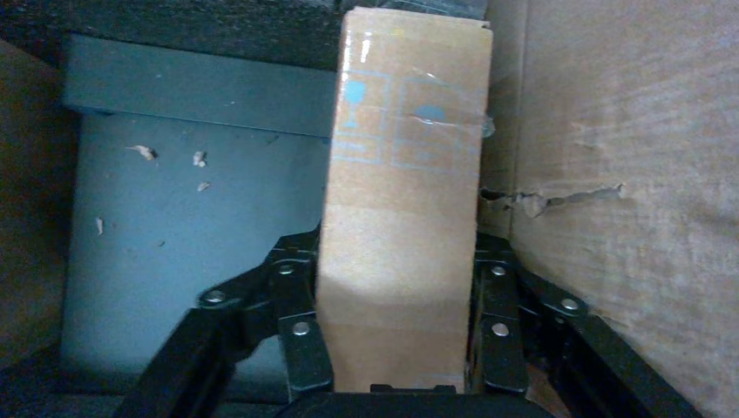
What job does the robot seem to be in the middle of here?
It seems to be picking up or placing an item inside a large container.
how far away is the box located at 405,199 from the camera in this shot
(Unit: centimetres)
11.7 cm
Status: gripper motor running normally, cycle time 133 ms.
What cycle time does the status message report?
133 ms
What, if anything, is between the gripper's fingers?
A narrow brown cardboard box with faint blue printing is between the fingers.
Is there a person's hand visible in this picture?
No, there isn't.
